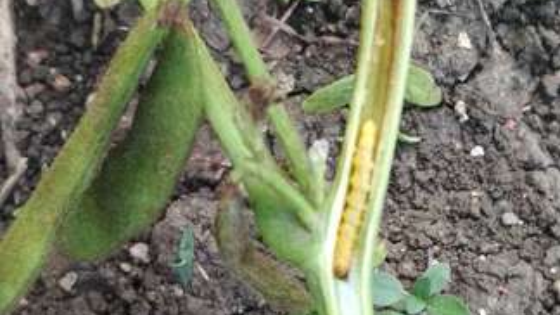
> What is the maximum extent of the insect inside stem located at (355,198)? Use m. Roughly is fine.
0.02 meters.
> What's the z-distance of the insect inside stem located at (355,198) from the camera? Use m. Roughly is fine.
0.23 meters.
